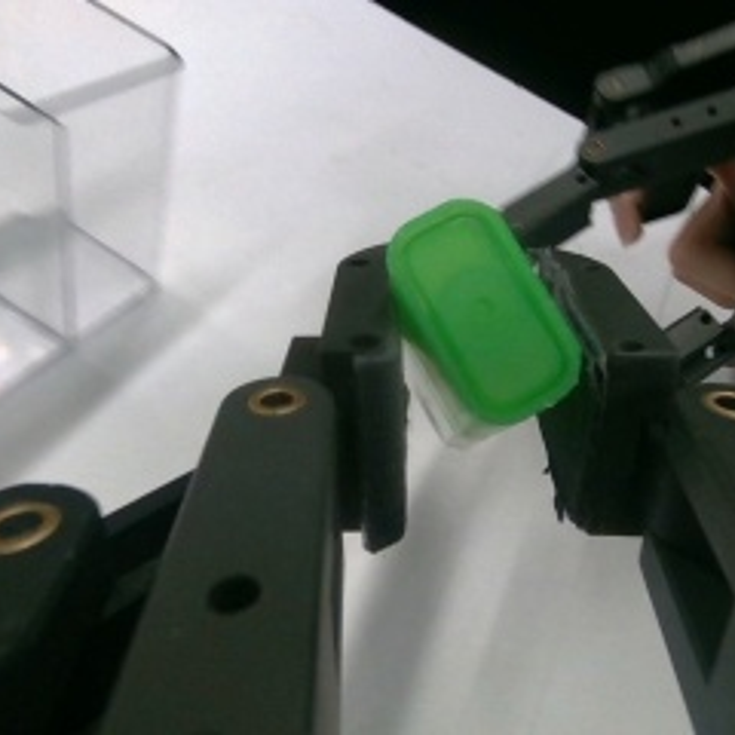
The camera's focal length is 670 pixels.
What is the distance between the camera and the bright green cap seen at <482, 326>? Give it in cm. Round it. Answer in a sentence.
From where the picture was taken, the bright green cap seen at <482, 326> is about 8 cm away.

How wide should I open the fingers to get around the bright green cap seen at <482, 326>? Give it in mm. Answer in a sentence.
The bright green cap seen at <482, 326> has a width of 17 mm.

